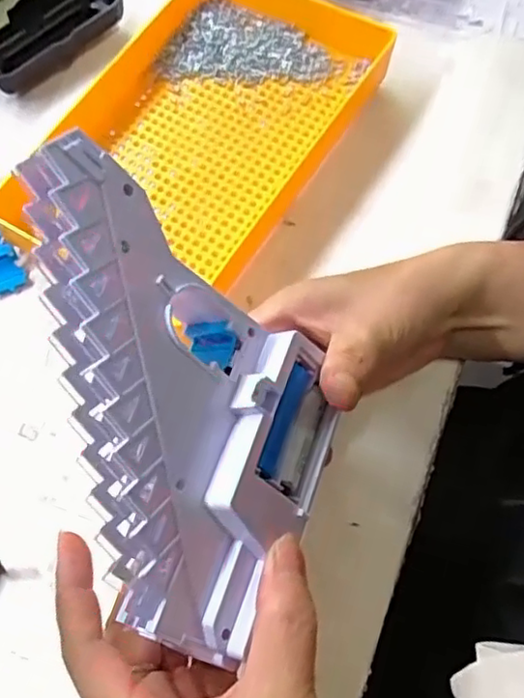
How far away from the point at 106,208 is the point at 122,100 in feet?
0.80

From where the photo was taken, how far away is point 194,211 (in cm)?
40.0

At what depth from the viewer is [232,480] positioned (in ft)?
0.77

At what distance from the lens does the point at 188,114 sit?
1.411ft

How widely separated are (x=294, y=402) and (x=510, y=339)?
14.2cm

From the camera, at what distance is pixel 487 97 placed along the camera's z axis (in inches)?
17.79

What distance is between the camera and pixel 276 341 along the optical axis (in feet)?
0.89

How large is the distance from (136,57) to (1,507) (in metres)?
0.31

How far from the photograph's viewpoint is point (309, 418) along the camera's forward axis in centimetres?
27.5

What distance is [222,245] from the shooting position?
391 millimetres

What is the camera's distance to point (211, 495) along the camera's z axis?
236 mm

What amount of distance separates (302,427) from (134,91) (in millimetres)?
285

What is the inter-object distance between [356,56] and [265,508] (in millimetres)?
332

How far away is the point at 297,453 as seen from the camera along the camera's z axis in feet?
0.88

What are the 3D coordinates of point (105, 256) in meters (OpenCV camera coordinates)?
(-0.056, -0.032, 0.221)

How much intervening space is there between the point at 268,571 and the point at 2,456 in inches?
7.54

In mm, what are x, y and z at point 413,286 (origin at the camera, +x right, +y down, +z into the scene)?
(72, -29, 314)

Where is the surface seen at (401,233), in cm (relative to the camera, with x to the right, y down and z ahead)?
(8.6, -7.1, 41.2)
